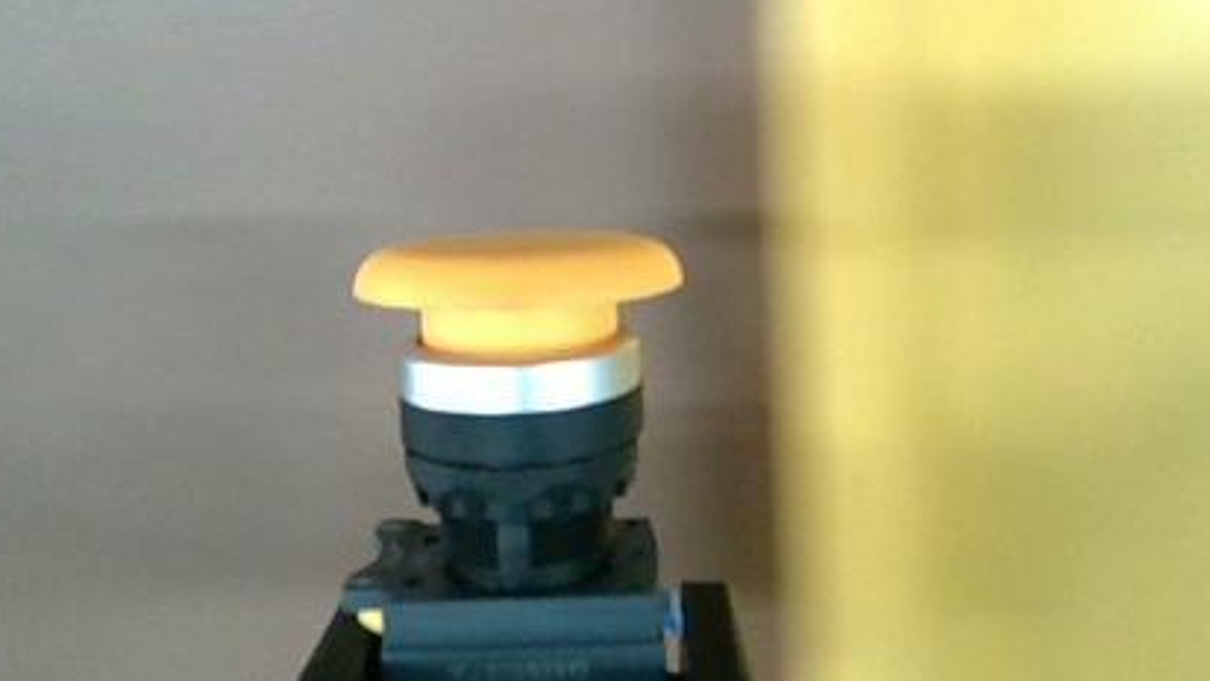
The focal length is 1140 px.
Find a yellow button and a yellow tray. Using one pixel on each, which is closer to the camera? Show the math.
Yellow button: pixel (509, 297), depth ≈ 12.8 cm
Yellow tray: pixel (1161, 154), depth ≈ 22.6 cm
Comparison: 12.8 < 22.6
Closer to the camera: yellow button
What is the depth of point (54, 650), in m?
0.25
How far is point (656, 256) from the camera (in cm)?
13.9
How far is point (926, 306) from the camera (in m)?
0.23
